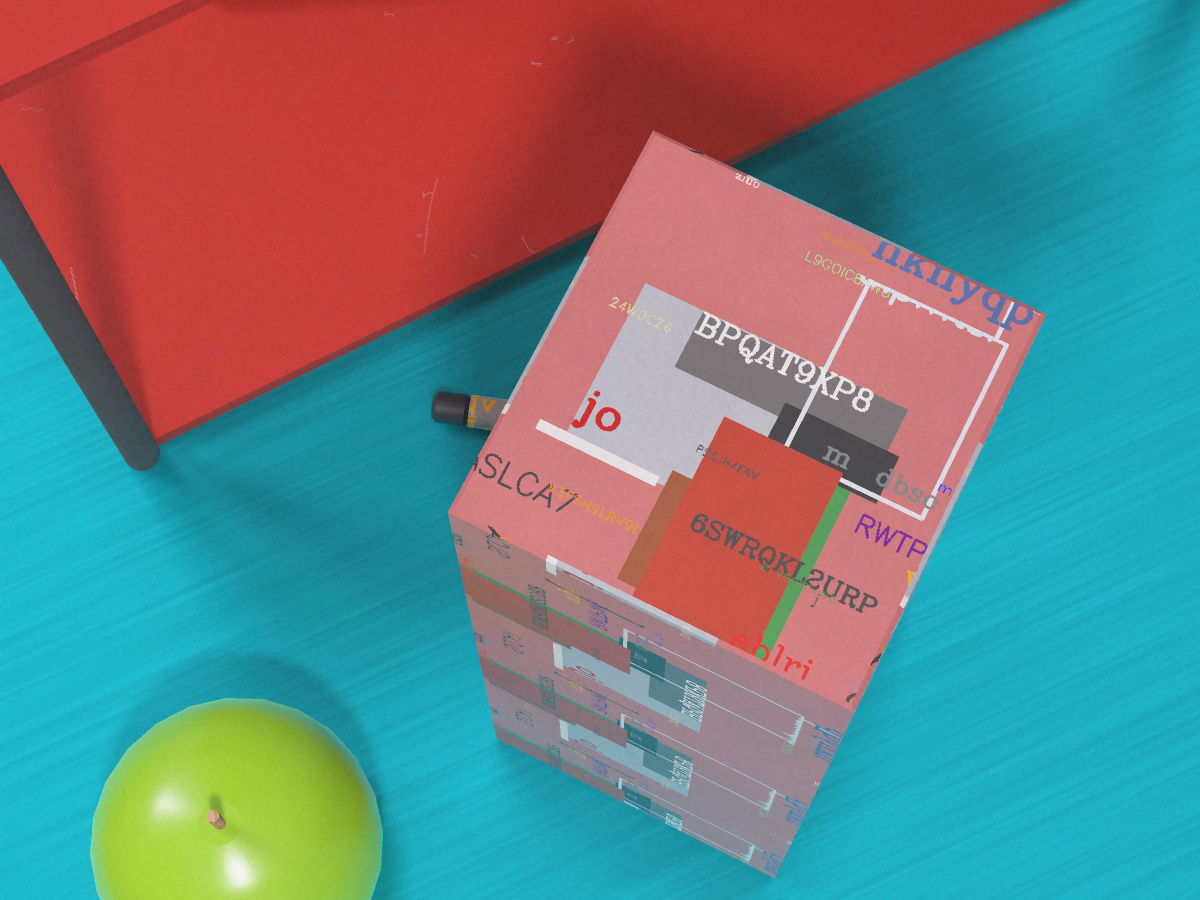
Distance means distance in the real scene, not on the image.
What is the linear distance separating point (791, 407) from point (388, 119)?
9.66 inches

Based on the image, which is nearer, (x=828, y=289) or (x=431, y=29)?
(x=828, y=289)

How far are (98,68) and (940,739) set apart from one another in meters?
0.25

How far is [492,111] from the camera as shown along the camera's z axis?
642 mm

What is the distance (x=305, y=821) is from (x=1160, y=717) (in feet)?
0.63

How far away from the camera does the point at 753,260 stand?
42.7 cm

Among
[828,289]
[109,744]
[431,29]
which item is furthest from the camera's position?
[431,29]

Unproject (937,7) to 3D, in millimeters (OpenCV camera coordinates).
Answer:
(80, -105, 649)

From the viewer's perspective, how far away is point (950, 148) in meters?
0.65

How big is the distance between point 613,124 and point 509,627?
196 mm

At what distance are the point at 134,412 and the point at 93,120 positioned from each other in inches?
3.46

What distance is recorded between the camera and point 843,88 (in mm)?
643

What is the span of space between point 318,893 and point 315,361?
133 mm

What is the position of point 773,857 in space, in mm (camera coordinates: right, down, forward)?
(36, 85, 571)

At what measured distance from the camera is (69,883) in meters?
0.60

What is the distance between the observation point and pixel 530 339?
0.63 metres

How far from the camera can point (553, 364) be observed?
1.385 feet

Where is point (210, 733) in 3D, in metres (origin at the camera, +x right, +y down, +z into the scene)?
(-0.079, 0.058, 0.555)

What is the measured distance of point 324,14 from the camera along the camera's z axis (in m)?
0.65

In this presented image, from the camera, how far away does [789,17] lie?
64.8 centimetres

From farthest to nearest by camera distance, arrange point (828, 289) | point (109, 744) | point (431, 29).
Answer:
point (431, 29)
point (109, 744)
point (828, 289)

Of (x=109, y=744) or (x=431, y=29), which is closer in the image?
(x=109, y=744)
